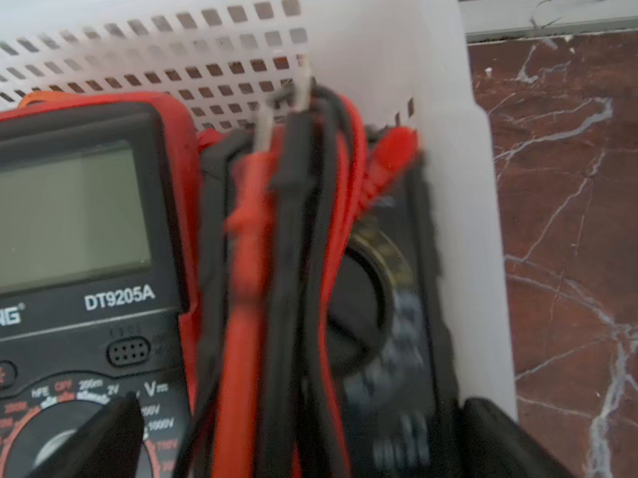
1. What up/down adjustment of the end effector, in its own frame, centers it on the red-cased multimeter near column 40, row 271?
up: 2.2 cm
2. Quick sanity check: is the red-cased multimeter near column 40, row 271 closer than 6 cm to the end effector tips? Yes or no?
no
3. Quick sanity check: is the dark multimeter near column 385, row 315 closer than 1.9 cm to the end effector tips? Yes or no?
no
